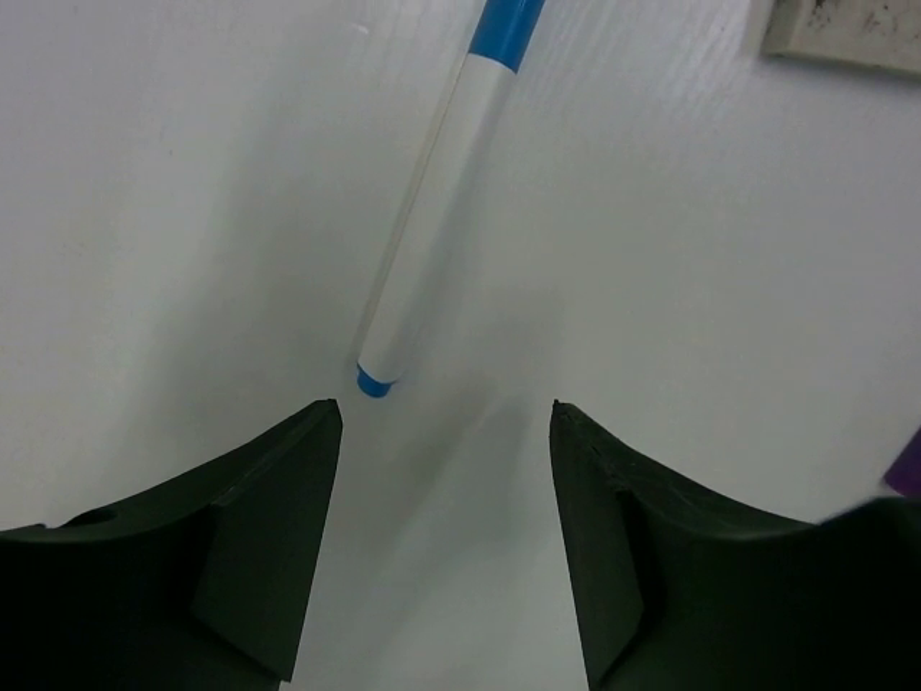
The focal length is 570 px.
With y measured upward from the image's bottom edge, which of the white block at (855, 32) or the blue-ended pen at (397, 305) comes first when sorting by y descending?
The white block
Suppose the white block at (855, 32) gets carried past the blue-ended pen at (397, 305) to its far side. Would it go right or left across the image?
Left
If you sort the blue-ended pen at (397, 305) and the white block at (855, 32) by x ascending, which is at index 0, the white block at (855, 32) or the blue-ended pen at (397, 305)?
The blue-ended pen
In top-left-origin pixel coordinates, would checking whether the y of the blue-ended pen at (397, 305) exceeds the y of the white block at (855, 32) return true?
Yes
